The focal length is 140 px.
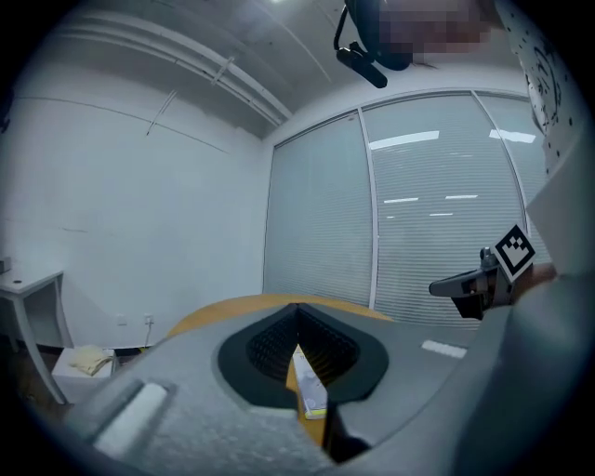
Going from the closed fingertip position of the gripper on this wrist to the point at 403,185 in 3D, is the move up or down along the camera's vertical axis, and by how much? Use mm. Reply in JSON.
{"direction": "up", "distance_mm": 398}

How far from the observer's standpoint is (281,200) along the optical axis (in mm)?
1476

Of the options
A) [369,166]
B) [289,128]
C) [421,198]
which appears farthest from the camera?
[289,128]

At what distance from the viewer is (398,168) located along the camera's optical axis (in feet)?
2.631

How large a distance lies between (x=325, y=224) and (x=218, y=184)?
4.018 ft

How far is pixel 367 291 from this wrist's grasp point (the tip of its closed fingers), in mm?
936

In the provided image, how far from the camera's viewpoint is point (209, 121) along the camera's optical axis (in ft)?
4.136

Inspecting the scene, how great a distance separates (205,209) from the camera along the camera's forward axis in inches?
50.16

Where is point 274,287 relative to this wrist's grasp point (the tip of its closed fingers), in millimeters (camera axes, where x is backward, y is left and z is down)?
(-1268, 230, 471)

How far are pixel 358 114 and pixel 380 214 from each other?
1.009 metres

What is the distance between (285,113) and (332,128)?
80.6 centimetres

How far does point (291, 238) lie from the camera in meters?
1.321

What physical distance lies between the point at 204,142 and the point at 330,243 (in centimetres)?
172.2

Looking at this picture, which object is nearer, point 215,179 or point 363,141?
point 363,141

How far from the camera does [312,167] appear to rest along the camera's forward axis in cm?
126.7

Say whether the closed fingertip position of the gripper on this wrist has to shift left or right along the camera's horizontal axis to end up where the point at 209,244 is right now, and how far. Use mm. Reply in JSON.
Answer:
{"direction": "left", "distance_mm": 879}

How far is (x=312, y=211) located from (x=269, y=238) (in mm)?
588

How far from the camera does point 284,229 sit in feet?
4.552

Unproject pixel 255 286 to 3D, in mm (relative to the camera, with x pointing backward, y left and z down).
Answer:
(-1521, 472, 576)

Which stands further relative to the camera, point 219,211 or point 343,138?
point 219,211

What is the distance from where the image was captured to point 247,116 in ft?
5.561

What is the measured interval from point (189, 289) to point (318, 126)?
211.1cm

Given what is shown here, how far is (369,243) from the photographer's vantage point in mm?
893

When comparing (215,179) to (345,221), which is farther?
(215,179)

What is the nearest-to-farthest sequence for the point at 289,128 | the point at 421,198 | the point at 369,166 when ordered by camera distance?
the point at 421,198 < the point at 369,166 < the point at 289,128

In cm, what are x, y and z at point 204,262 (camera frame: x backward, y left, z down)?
(-121.9, 90.4, 25.5)

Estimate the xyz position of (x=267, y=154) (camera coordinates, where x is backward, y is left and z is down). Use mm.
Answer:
(-1744, 399, -1123)
